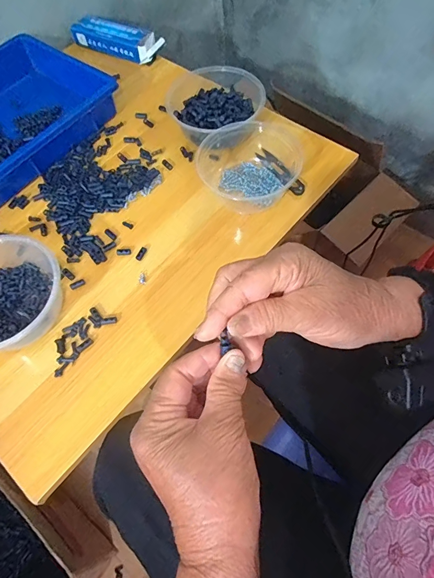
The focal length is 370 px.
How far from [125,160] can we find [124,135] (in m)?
0.052

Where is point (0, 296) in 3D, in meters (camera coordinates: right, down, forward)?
(-0.268, 0.009, 0.458)

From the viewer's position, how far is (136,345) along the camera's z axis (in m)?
0.434

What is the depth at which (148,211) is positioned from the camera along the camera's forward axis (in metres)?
0.522

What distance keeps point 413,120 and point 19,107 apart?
2.789ft

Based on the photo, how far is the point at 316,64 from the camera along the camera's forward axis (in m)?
0.915

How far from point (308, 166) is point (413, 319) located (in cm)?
34.8

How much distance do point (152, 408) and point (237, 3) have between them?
3.574ft

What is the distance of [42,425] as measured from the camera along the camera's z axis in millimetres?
398

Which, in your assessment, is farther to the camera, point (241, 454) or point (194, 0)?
point (194, 0)

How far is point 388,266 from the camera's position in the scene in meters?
1.041

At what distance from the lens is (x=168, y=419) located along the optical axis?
22.7cm

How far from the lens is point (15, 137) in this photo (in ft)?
1.978

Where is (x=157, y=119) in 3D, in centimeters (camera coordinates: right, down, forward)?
(-9.9, -28.0, 60.9)

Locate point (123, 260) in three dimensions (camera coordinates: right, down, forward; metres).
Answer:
(-0.124, -0.038, 0.487)

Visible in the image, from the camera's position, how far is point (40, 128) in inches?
23.89

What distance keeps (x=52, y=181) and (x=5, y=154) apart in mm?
99

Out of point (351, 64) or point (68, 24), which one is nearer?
point (68, 24)

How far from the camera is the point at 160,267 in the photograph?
480 millimetres

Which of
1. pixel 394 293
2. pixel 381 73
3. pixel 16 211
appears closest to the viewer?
pixel 394 293

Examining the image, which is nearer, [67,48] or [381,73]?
[67,48]

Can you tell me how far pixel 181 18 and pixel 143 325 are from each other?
0.834 m

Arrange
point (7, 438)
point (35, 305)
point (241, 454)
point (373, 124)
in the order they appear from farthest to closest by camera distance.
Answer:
1. point (373, 124)
2. point (35, 305)
3. point (7, 438)
4. point (241, 454)
